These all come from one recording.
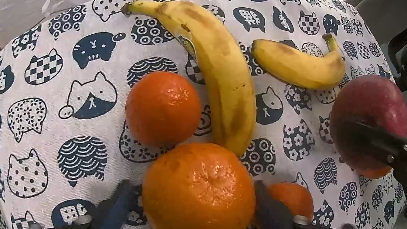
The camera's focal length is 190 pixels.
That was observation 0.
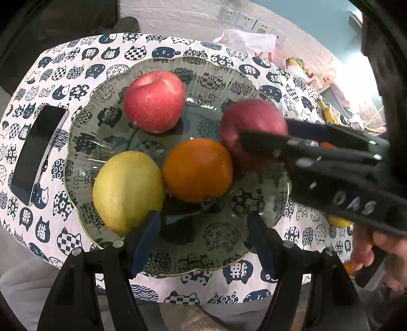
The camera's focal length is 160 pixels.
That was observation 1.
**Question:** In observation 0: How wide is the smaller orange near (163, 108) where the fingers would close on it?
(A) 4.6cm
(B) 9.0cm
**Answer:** A

